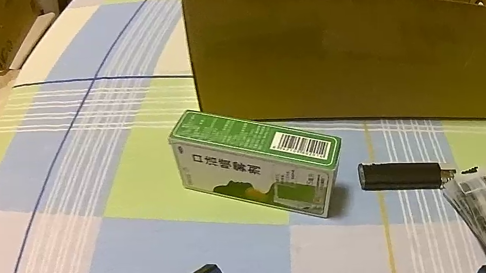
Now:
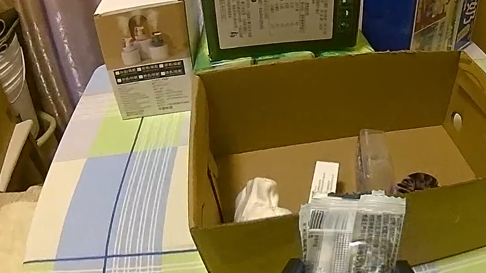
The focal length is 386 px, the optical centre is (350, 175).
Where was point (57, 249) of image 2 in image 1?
[48, 74]
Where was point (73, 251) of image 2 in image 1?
[63, 75]
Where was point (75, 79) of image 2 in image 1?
out of view
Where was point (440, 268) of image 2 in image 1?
[444, 127]
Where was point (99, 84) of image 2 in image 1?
out of view
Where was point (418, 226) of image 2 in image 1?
[425, 51]
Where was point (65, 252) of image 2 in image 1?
[55, 76]
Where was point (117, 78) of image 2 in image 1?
out of view
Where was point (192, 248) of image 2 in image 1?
[183, 74]
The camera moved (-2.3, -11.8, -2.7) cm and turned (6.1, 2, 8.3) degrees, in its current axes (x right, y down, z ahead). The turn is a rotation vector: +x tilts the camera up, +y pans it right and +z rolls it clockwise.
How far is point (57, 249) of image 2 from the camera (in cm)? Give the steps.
In image 1: (48, 74)
Lens distortion: too large to triangulate
Depth ≈ 35.9 cm
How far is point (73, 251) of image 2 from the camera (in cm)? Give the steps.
In image 1: (63, 75)
Lens distortion: too large to triangulate
Depth ≈ 36.2 cm
